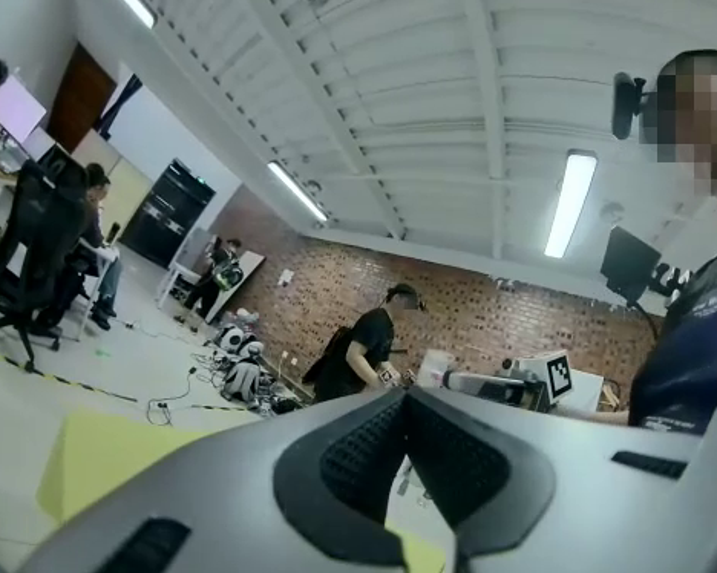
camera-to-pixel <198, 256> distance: 6.41 m
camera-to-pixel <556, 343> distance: 1.88 m
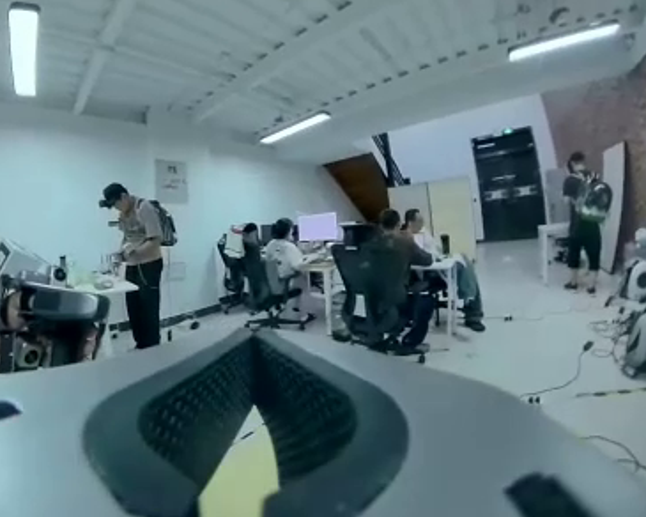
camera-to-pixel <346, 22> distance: 1.71 m
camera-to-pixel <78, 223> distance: 2.20 m
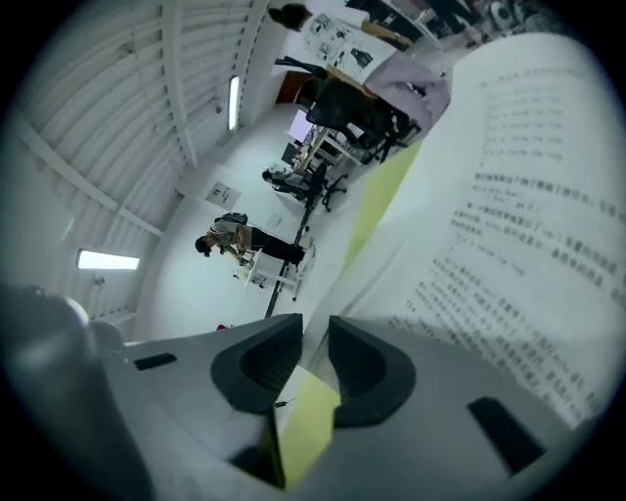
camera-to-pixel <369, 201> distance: 0.24 m
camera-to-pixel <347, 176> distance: 2.32 m
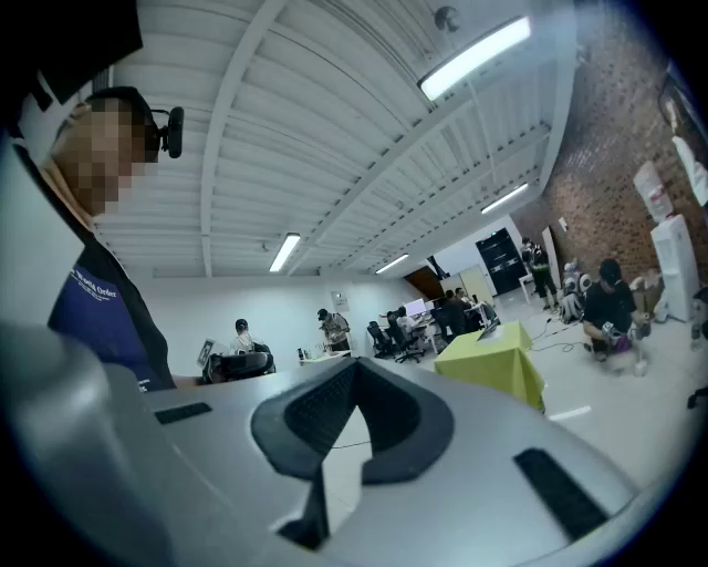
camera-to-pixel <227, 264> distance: 2.94 m
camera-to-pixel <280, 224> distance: 2.49 m
